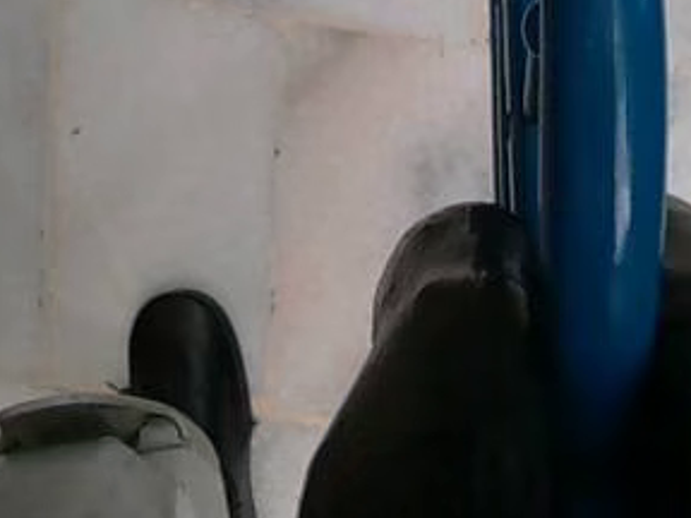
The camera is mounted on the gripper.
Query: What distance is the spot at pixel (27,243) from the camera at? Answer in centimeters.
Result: 65.4 centimeters
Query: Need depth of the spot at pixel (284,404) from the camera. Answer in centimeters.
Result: 66.4 centimeters
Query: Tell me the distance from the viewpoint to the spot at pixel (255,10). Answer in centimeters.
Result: 63.1 centimeters
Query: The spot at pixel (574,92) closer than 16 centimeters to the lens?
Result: Yep
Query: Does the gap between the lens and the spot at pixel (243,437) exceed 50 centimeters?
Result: Yep
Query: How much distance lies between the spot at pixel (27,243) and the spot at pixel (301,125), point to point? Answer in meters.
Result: 0.197 meters
